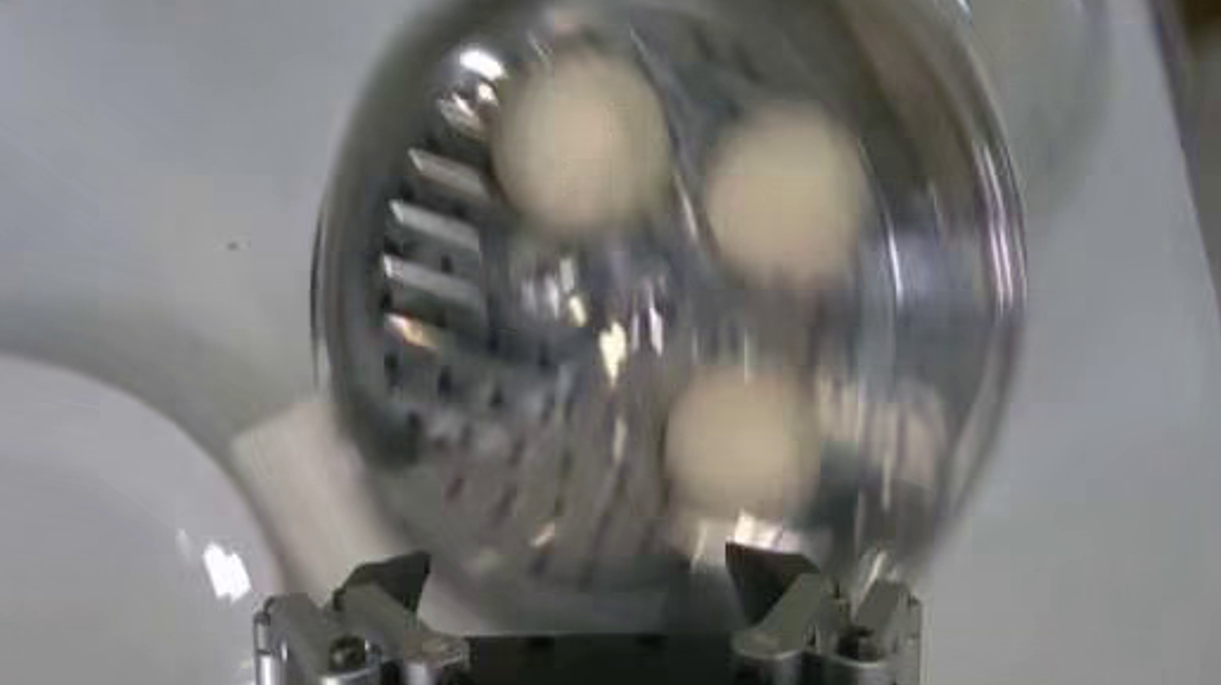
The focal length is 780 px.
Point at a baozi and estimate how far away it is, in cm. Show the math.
Position in the image: (584, 133)
Edges: (557, 57), (599, 225)
Size in the image = sqrt((599 - 557)^2 + (225 - 57)^2) = 173 px
True size: about 7.0 cm
Distance = focal length * true size / size in the image = 780 * 7.0 / 173 = 31.6 cm
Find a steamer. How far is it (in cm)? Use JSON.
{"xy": [416, 257], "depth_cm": 33.2}
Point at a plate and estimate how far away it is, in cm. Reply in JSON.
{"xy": [13, 541], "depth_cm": 42.2}
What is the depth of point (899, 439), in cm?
36.4
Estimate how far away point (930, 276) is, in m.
0.360
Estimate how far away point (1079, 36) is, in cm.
60.1
